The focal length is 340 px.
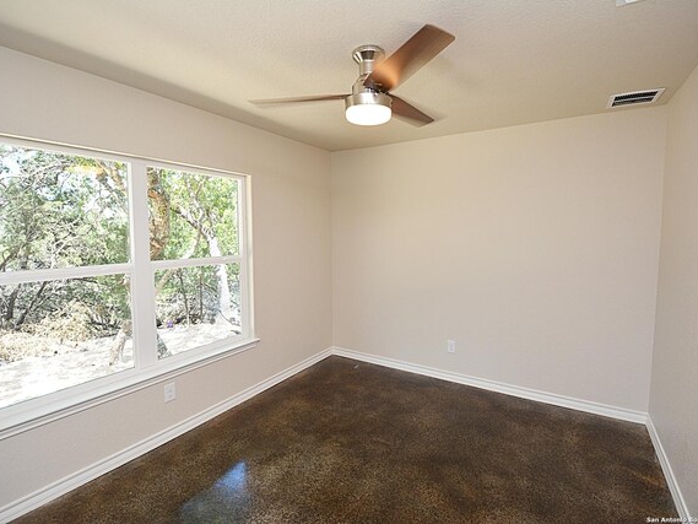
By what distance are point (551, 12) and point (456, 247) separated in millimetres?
2135

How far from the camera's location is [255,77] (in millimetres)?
2088

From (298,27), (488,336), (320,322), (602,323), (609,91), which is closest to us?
(298,27)

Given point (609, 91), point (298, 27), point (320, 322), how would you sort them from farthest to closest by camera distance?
point (320, 322), point (609, 91), point (298, 27)

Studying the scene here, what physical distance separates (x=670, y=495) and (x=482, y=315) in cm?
168

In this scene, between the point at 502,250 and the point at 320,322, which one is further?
the point at 320,322

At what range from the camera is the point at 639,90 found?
2.16 metres

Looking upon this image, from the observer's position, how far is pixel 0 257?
186 cm

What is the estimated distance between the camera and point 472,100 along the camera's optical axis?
238 centimetres

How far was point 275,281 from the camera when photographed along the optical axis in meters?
3.42

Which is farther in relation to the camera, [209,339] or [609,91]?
[209,339]

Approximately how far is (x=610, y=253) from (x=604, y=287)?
28 cm

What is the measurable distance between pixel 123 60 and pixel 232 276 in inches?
68.2

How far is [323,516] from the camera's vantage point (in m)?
1.83

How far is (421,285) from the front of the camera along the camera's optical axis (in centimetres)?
358

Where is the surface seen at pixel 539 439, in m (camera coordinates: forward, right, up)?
(2.44, 1.38, -1.29)

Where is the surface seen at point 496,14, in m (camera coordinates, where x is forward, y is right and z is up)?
(1.43, 0.63, 1.05)

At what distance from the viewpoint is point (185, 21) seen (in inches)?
60.4

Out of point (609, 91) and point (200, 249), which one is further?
point (200, 249)

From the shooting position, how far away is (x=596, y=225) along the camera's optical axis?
8.81ft

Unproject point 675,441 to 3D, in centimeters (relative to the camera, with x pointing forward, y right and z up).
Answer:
(192, 189, -104)

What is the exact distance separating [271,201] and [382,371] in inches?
83.5

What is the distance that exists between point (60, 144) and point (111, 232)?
0.56m
